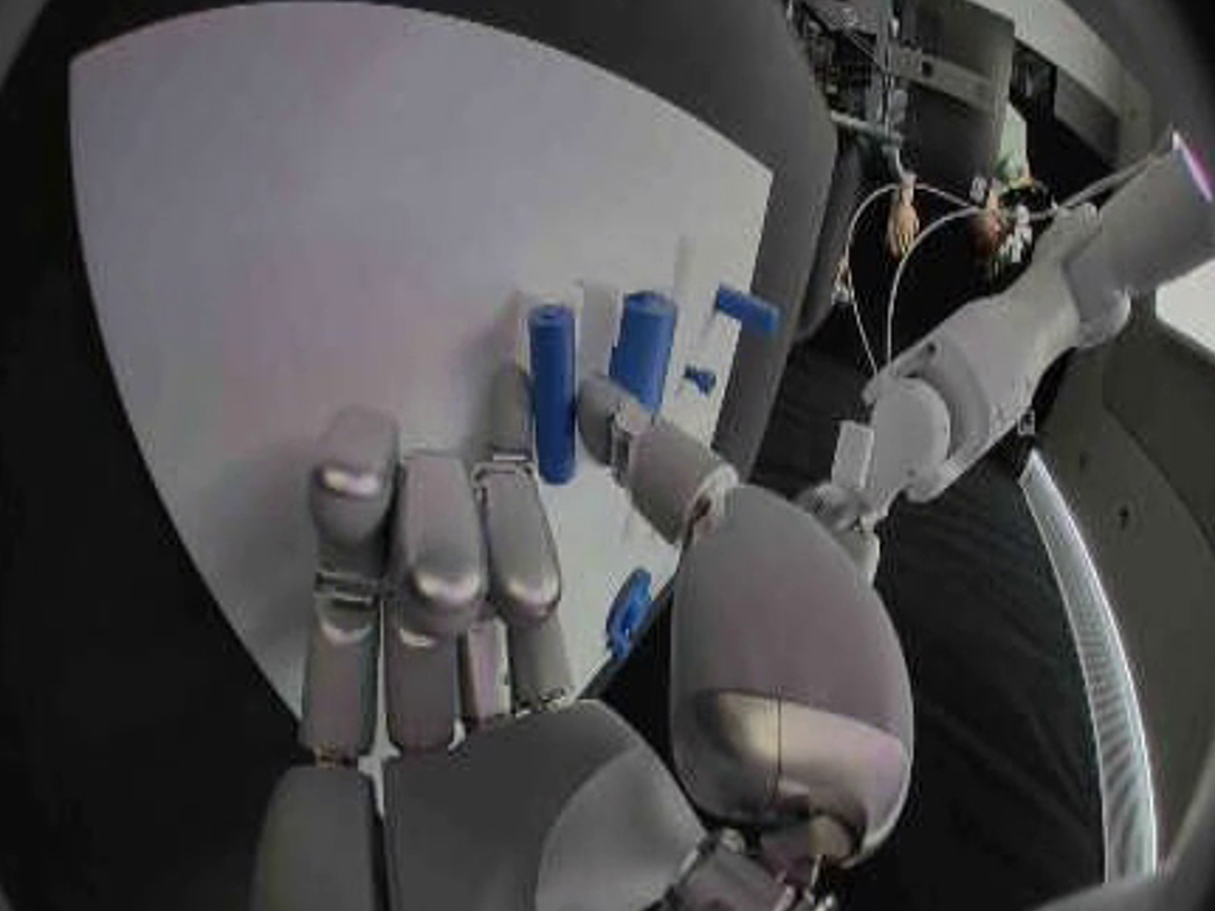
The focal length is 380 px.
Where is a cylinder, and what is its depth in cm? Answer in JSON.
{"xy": [641, 353], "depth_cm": 14.9}
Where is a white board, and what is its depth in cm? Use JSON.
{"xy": [288, 218], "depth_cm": 6.2}
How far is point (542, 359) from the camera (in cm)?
11.8
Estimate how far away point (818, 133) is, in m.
0.33
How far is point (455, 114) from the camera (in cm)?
8.0
